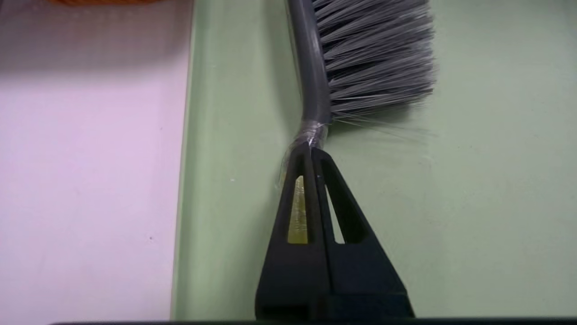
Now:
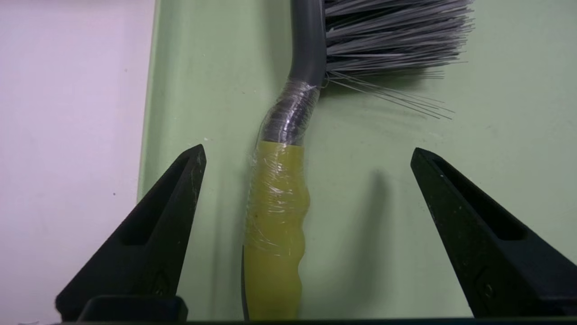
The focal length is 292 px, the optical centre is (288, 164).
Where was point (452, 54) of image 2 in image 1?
[428, 91]
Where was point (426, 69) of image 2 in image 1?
[410, 104]
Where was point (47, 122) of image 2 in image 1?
[91, 179]
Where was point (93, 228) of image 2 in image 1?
[131, 271]
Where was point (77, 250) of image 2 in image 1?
[115, 294]
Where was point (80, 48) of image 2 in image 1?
[122, 116]
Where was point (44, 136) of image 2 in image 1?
[88, 191]
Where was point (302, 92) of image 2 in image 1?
[314, 129]
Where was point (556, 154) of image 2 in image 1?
[531, 162]
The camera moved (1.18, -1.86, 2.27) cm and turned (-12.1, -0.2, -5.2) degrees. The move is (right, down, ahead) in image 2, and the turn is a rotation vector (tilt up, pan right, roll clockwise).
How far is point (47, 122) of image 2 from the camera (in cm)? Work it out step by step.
Same point in image 1: (91, 179)
Lens distortion: small
Corrected for the turn = (91, 179) rotated by (12.1, 0.2, 5.2) degrees = (91, 99)
Shift in x = 91 − 47 = 44 px
Pixels from centre = 91 − 288 = -197 px
Depth = (focal length × move right − pixels from centre × move ahead) / shift = (292 × 1.18 − (-197) × 2.27) / 44 = (344.56 − (-447.19)) / 44 = 791.75 / 44 = 18.0 cm
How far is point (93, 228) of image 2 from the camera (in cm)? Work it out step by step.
Same point in image 1: (131, 271)
Lens distortion: small
Corrected for the turn = (131, 271) rotated by (12.1, 0.2, 5.2) degrees = (134, 192)
Shift in x = 134 − 93 = 41 px
Pixels from centre = 134 − 288 = -154 px
Depth = (focal length × move right − pixels from centre × move ahead) / shift = (292 × 1.18 − (-154) × 2.27) / 41 = (344.56 − (-349.58)) / 41 = 694.14 / 41 = 16.9 cm
